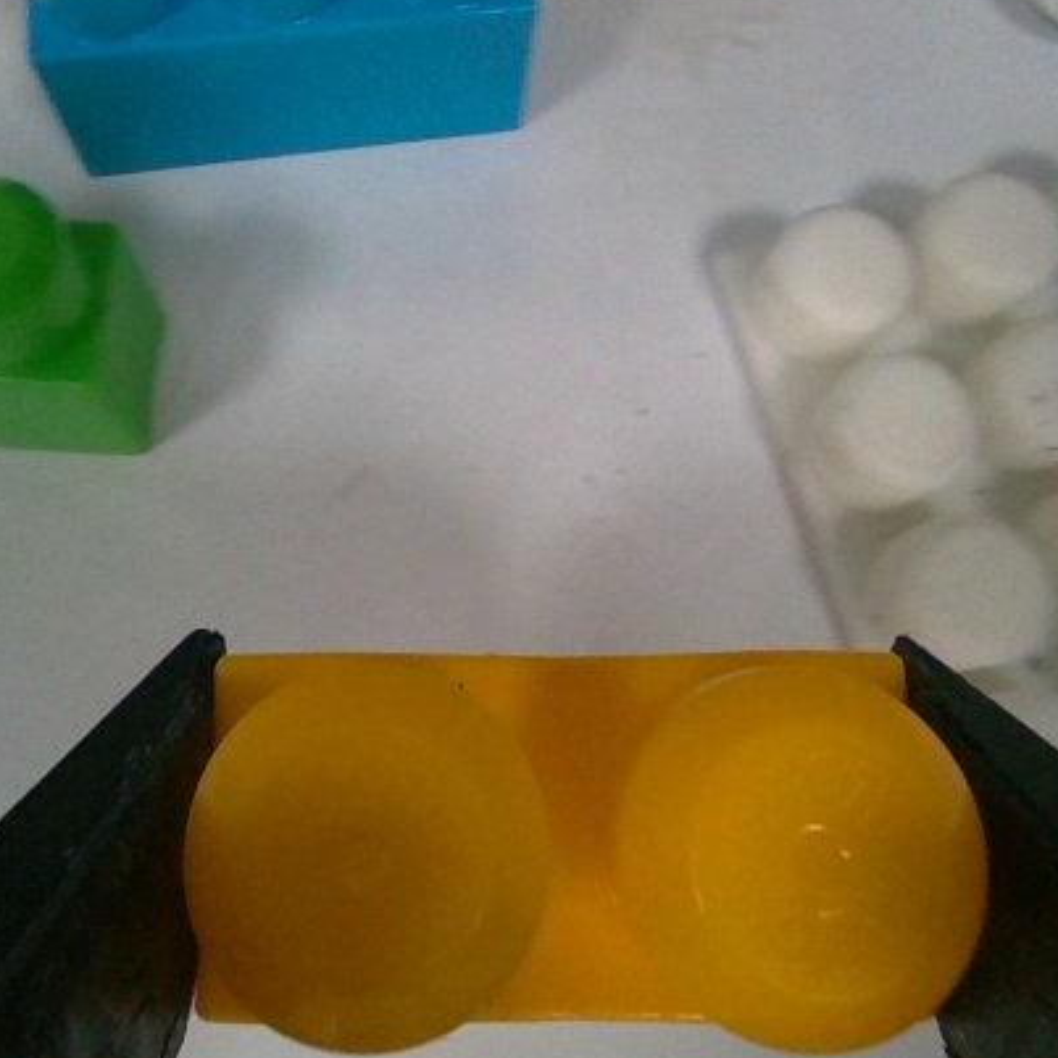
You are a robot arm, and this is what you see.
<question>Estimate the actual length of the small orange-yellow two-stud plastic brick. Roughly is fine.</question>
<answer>6 cm.</answer>
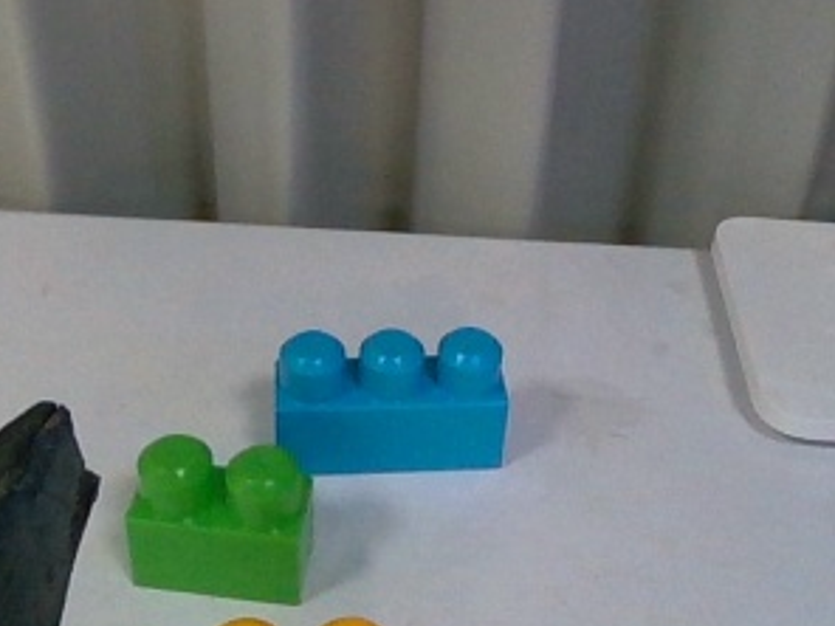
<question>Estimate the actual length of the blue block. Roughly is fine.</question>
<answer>9 cm.</answer>
